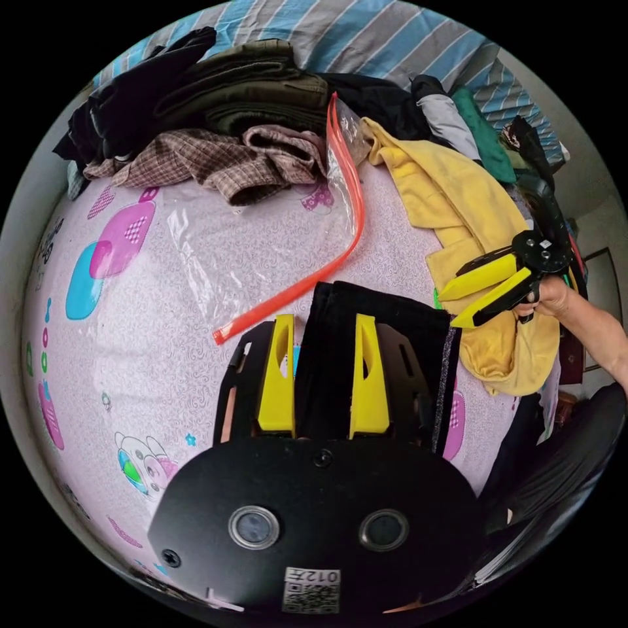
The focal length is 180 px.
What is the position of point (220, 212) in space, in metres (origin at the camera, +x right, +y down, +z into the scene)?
(-0.136, -0.152, 0.217)

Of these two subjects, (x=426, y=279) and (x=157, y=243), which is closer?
(x=157, y=243)

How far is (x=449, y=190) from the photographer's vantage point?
9.07 inches

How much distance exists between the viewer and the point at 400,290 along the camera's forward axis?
0.25 meters

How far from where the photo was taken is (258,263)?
0.712ft

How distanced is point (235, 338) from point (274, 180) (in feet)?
0.72

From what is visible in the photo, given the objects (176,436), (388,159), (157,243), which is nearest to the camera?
(176,436)

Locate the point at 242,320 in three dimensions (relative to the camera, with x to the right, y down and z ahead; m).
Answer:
(-0.084, 0.002, 0.200)

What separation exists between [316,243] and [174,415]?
0.933 ft

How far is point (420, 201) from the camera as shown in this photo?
0.890 ft

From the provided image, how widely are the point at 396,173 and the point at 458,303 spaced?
10.79 inches

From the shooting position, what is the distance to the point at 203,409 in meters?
0.17

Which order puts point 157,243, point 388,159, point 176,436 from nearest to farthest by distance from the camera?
point 176,436
point 157,243
point 388,159

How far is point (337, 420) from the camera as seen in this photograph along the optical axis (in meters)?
0.19

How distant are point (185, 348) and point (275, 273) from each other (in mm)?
142

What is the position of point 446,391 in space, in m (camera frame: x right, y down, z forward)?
(0.191, 0.106, 0.218)

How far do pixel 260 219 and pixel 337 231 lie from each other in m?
0.11

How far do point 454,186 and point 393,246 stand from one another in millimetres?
190

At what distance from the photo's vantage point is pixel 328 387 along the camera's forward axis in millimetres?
198

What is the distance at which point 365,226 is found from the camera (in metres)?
0.26

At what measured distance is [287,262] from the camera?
0.22m

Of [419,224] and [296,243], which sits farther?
[419,224]
